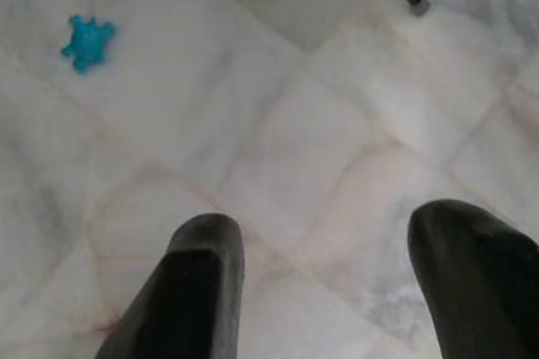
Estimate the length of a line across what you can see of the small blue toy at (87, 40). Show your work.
Physical size ≈ 9.1 cm
Edges: (77, 71), (95, 17)
Apparent size = √((95 − 77)² + (71 − 17)²) = 57 px
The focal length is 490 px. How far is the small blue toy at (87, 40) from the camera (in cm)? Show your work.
Depth = focal length × physical size ÷ apparent size = 490 × 9.1 ÷ 57 = 78.2 cm
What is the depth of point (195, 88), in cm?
75.6
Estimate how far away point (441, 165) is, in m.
0.760
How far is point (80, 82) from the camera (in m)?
0.739
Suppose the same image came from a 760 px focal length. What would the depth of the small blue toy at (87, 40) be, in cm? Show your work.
Depth = focal length × physical size ÷ apparent size = 760 × 9.1 ÷ 57 = 121.3 cm
